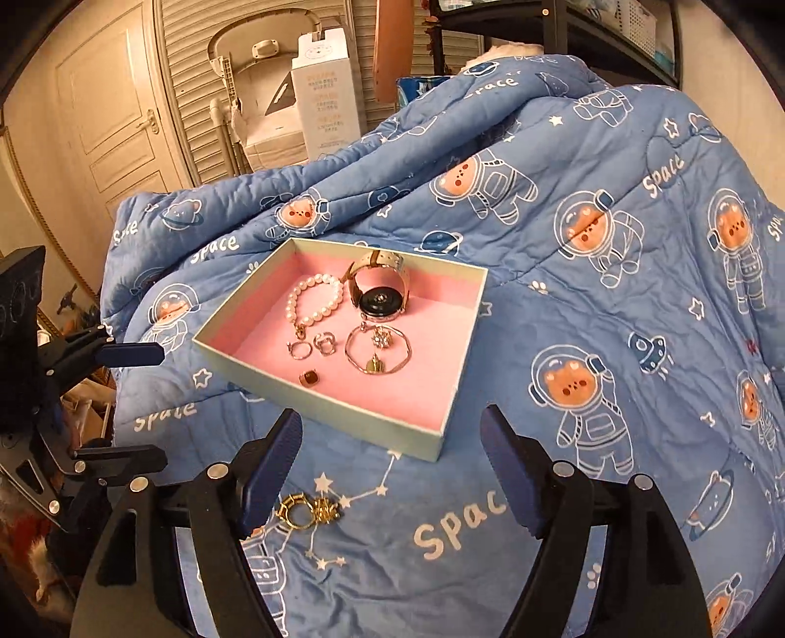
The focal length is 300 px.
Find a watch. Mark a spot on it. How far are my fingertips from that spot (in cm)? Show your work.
Where the fingertips would meet: at (394, 414), depth ≈ 12.9 cm
Watch: at (380, 290), depth ≈ 27.7 cm
Ahead = object depth − fingertip depth = 27.7 − 12.9 = 14.8 cm
Right of the fingertips ≈ -1.2 cm
Down from the fingertips ≈ -7.4 cm
Straight-line distance = √(ahead² + right² + down²) = √(14.8² + (-1.2)² + (-7.4)²) = 16.6 cm
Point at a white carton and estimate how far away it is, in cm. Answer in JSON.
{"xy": [329, 93], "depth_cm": 42.8}
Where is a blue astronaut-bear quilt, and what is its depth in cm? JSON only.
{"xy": [614, 295], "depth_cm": 24.2}
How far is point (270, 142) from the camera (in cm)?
91.7
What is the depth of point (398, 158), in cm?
30.1
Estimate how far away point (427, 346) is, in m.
0.24
